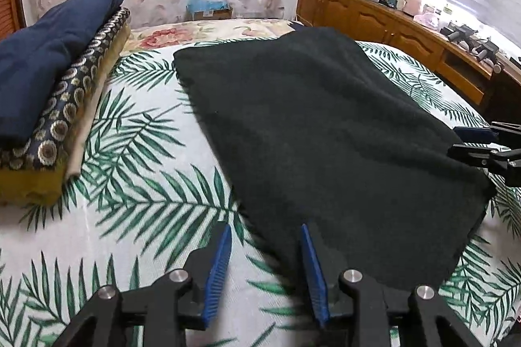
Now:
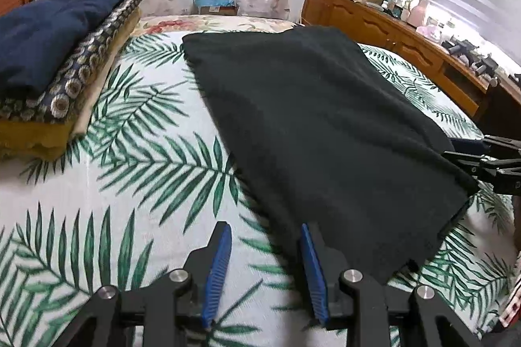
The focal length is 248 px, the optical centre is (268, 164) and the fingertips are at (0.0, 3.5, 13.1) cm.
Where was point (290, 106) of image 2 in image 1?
[292, 124]
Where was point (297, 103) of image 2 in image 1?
[299, 120]
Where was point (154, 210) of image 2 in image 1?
[157, 256]
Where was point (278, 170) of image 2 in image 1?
[283, 198]
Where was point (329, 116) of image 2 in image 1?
[333, 131]
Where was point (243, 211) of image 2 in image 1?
[249, 251]
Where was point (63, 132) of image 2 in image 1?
[55, 177]
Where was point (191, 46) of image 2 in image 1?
[182, 63]
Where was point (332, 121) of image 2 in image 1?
[336, 137]
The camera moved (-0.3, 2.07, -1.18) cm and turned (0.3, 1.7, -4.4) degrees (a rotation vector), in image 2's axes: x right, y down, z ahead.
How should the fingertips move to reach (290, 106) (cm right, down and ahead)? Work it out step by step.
Same point in image 1: (292, 124)
Lens distortion: too large to triangulate
Depth ≈ 20.6 cm
Right of the camera ≈ 1.9 cm
Down from the camera ≈ -5.0 cm
From the fingertips = (right, down, depth) - fingertips = (1.9, -5.0, 20.6) - (0.0, 3.5, 13.1) = (1.9, -8.5, 7.5) cm
Between the fingers? no
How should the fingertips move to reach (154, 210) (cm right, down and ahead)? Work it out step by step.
Same point in image 1: (157, 256)
Lens distortion: too large to triangulate
Depth ≈ 13.0 cm
Right of the camera ≈ -6.6 cm
Down from the camera ≈ 2.6 cm
From the fingertips = (right, down, depth) - fingertips = (-6.6, 2.6, 13.0) - (0.0, 3.5, 13.1) = (-6.6, -0.9, -0.1) cm
Between the fingers? no
